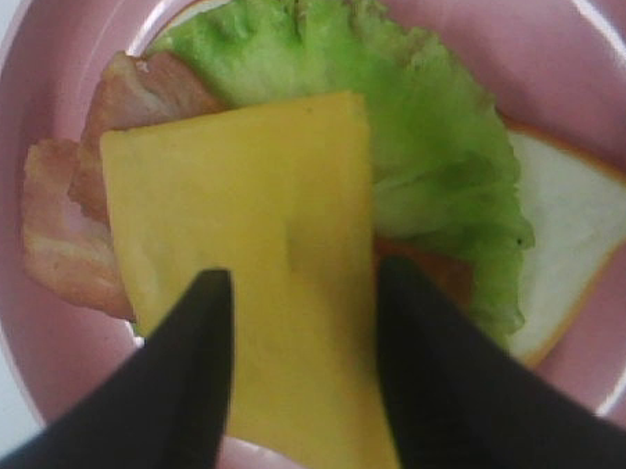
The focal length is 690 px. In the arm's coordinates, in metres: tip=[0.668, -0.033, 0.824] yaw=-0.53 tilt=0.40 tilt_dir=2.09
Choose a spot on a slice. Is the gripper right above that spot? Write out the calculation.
Slice: at (256, 190)
Going straight down, the gripper lands at: (297, 309)
Error right in the image ≈ -0.009 m
Error up in the image ≈ 0.020 m
Image right, in the arm's axes = (cos(yaw), sin(yaw)) = (cos(-0.53), sin(-0.53)) = (0.863, -0.506)
Image up, in the arm's axes = (-sin(yaw), cos(yaw)) = (0.506, 0.863)
Move = error right × image right + error up × image up = -0.009 × (0.863, -0.506) + 0.020 × (0.506, 0.863) = (0.002, 0.022) m
Target = tip + move = (0.668, -0.033) + (0.002, 0.022) = (0.670, -0.011) m
Length of the move = √(0.002² + 0.022²) = 0.022 m
Lined up (within 0.02 m)? 0.022 ≥ 0.02, so no
